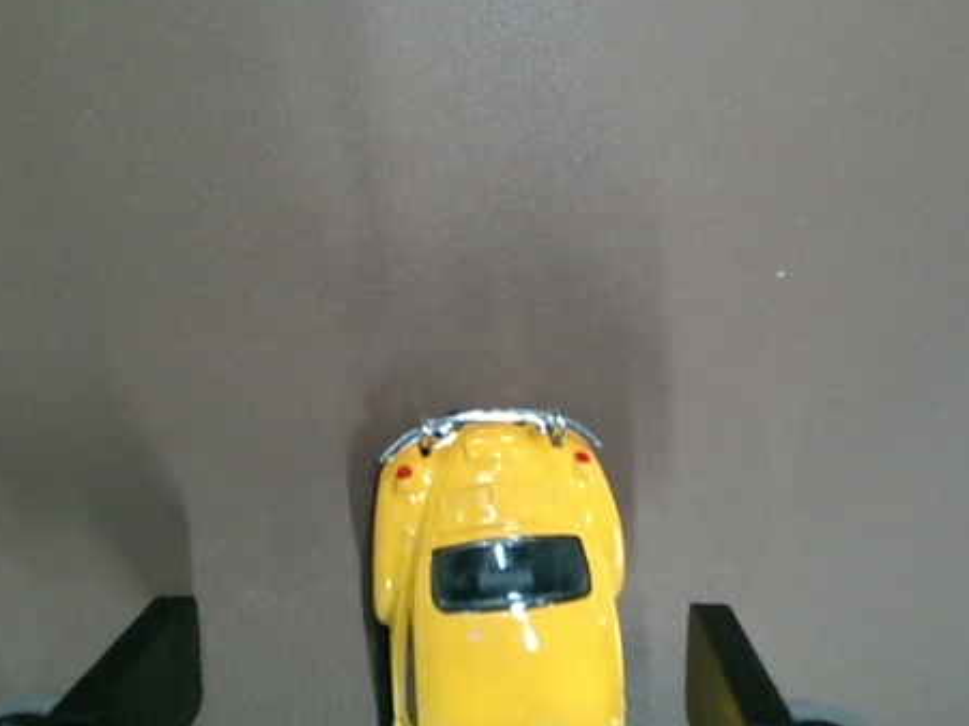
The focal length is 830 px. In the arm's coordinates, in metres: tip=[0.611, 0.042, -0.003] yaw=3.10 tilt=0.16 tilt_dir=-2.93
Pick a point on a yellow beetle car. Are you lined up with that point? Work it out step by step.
Yellow beetle car: pixel (501, 660)
Spot straight below the gripper: (450, 621)
Gap right in the picture: about 0.005 m
Gap up in the picture: about 0.008 m, ignoring height (the point only appears below the landing spot because of the viewpoint)
Picture right, in the arm's axes = (cos(yaw), sin(yaw)) = (cos(3.10), sin(3.10)) = (-0.999, 0.042)
Picture up, in the arm's axes = (-sin(yaw), cos(yaw)) = (-0.042, -0.999)
Move = gap right * picture right + gap up * picture up = 0.005 * (-0.999, 0.042) + 0.008 * (-0.042, -0.999) = (-0.005, -0.008) m
New position = tip + move = (0.611, 0.042) + (-0.005, -0.008) = (0.606, 0.034) m
Distance to move = sqrt((-0.005)^2 + (-0.008)^2) = 0.009 m
Lined up (within 0.02 m)? 0.009 < 0.02, so yes
